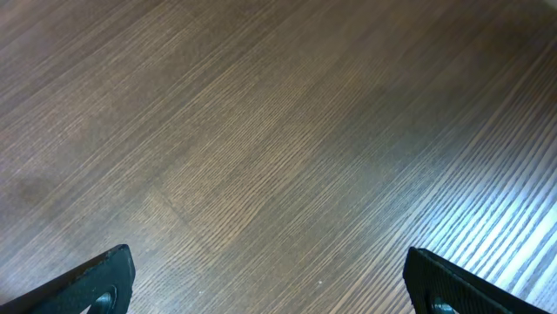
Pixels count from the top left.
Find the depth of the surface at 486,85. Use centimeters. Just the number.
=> 32.9
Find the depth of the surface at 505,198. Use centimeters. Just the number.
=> 30.5
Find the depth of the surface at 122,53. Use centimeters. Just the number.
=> 32.6
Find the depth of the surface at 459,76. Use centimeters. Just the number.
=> 33.0
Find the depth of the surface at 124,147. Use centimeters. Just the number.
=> 30.5
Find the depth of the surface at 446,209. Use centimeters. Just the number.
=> 30.1
